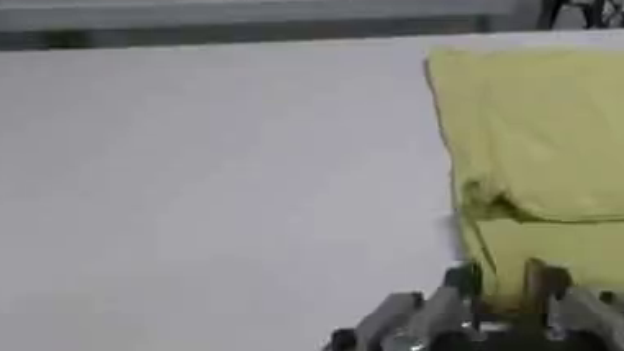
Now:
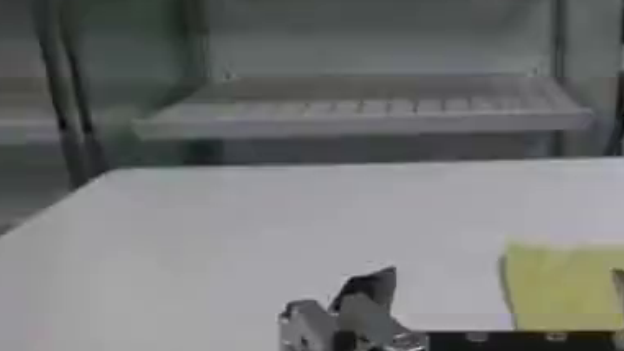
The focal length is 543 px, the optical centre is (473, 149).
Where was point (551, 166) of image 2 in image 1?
[464, 42]
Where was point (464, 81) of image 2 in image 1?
out of view
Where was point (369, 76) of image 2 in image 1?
out of view
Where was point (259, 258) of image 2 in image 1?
[60, 158]
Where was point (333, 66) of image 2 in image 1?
out of view
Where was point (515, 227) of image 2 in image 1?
[413, 108]
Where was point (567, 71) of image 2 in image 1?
out of view
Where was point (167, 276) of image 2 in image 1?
out of view
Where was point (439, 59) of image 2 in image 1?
out of view
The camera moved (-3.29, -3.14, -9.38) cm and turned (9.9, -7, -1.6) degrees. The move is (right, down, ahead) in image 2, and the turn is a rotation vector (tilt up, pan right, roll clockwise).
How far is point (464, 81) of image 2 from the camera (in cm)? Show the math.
Same point in image 1: out of view, so can't triangulate
Depth ~ 136.9 cm
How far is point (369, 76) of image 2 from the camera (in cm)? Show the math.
Same point in image 1: out of view, so can't triangulate
Depth ~ 139.6 cm
